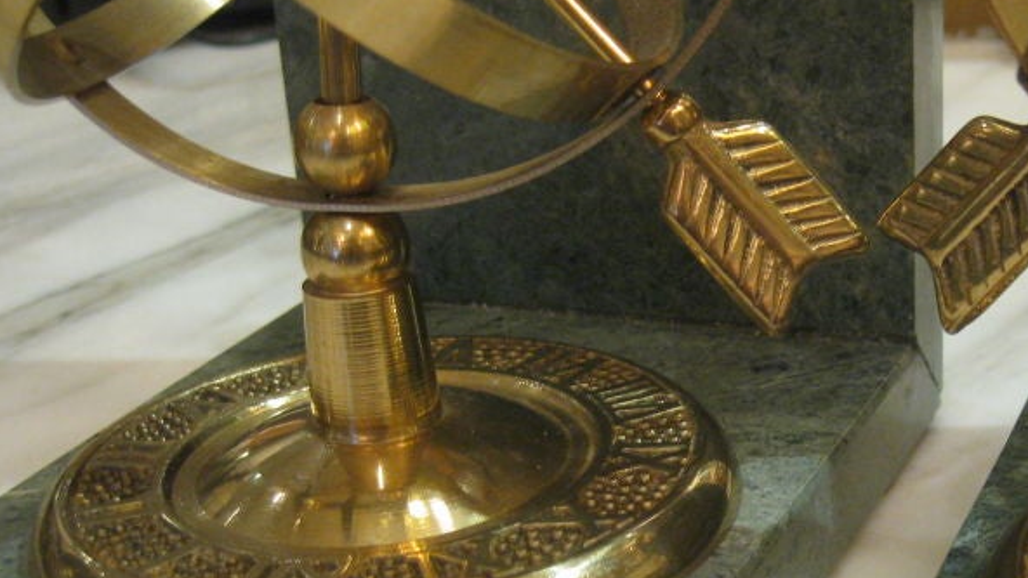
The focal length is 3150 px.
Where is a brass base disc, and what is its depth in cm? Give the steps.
Pixel: (382, 521)
Endpoints: (32, 568), (730, 472)
Size in pixels = sqrt((730 - 32)**2 + (568 - 472)**2) = 705 px
Physical size ~ 9.8 cm
Depth = focal length * physical size / size in pixels = 3150 * 9.8 / 705 = 43.8 cm
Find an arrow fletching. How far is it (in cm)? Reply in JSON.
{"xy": [981, 210], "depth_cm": 37.5}
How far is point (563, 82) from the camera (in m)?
0.41
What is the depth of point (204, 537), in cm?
43.8
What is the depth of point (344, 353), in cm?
44.7
